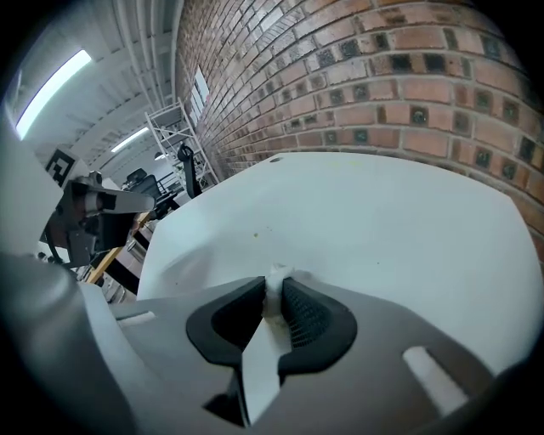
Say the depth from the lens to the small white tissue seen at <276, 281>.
about 4.0 in
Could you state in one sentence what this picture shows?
The picture shows a gripper pinching a small white item above a white table next to a brick wall.
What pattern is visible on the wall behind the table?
Rows of bricks with scattered darker ones
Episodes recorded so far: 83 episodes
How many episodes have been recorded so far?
83 episodes
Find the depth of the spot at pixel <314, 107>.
about 13.0 in
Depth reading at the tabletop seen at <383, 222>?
about 4.8 in
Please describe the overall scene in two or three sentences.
A wide-angle view shows a gripper with dark fingertips holding a small piece of white material over a pale tabletop. A brick wall rises behind the table. To the left, assorted equipment and a metal frame stand beneath bright ceiling lights.
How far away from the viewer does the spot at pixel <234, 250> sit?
about 6.4 in
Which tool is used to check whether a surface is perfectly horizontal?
A spirit level
